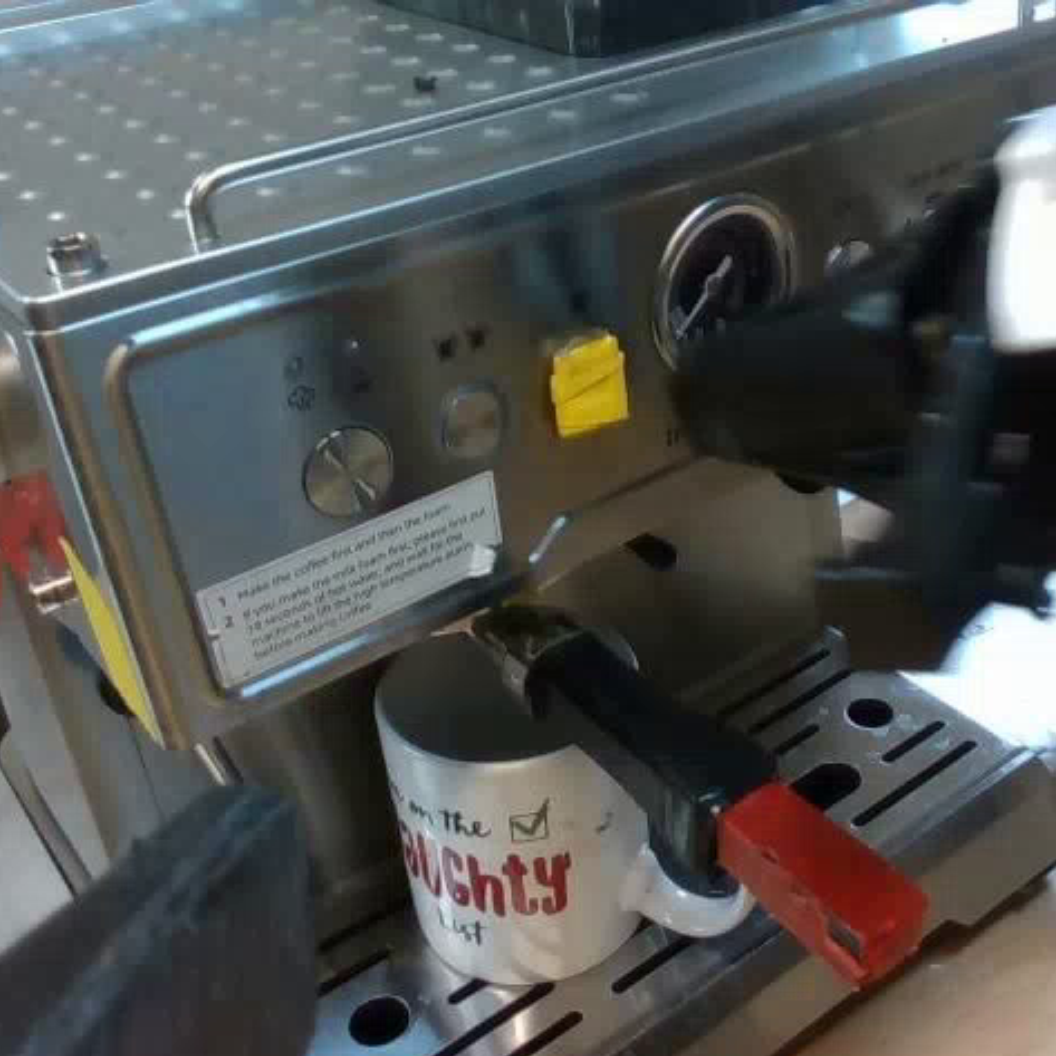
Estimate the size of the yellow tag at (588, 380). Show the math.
True span ~ 2.2 cm
Edges: (582, 338), (596, 429)
Span in pixels = sqrt((596 - 582)**2 + (429 - 338)**2) = 92 px
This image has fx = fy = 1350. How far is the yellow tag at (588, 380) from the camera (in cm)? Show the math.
Distance = focal length * true span / span in pixels = 1350 * 2.2 / 92 = 32.3 cm
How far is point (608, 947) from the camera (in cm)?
44.1
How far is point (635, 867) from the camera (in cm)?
43.1
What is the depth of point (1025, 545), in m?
0.269
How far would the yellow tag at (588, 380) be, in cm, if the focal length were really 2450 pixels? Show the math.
Distance = focal length * true span / span in pixels = 2450 * 2.2 / 92 = 58.6 cm
